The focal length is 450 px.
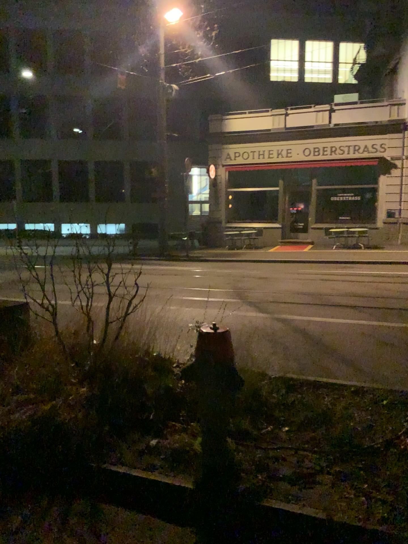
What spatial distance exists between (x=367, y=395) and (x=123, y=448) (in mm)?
1688

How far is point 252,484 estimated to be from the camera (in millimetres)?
2320

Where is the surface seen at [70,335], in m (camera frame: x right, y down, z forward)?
(-1.11, 0.58, 3.80)

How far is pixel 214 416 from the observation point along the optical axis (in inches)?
96.2

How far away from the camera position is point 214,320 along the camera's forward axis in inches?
139

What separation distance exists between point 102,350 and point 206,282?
0.97 metres

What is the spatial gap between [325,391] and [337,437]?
1.88 feet

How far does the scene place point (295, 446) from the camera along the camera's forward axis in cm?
263

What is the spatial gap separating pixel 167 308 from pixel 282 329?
3.05 ft

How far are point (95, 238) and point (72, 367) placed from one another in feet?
3.28

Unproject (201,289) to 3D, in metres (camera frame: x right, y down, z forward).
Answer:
(-0.01, 0.18, 3.62)

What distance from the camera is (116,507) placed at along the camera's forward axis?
233cm

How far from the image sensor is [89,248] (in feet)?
11.4

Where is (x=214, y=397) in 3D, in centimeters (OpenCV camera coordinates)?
(6, 69, 240)

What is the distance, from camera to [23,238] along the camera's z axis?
328cm

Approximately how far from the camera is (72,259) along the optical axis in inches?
140

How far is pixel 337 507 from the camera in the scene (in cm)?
215
